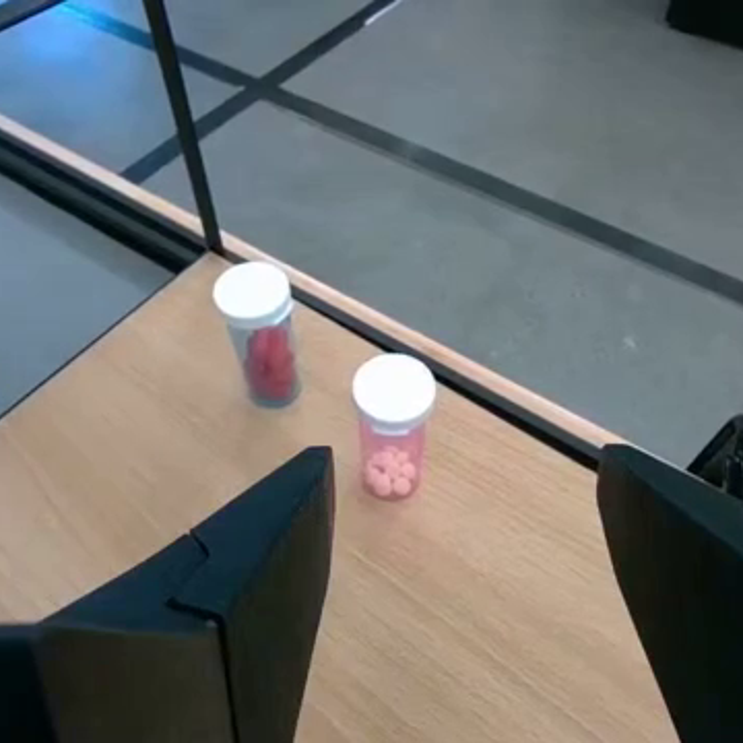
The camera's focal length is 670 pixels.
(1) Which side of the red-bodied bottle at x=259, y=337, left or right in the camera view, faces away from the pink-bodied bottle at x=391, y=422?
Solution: left
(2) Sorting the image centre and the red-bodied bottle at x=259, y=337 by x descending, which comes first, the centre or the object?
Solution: the centre
